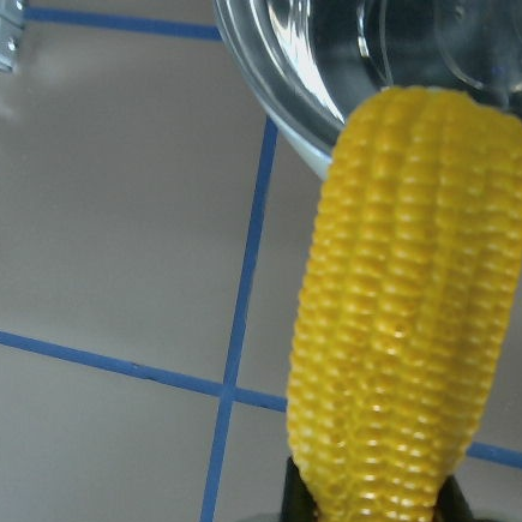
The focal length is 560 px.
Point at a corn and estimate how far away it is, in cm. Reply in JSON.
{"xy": [412, 273], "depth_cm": 12.6}
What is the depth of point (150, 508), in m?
0.398
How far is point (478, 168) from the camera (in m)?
0.126
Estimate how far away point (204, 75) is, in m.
0.386
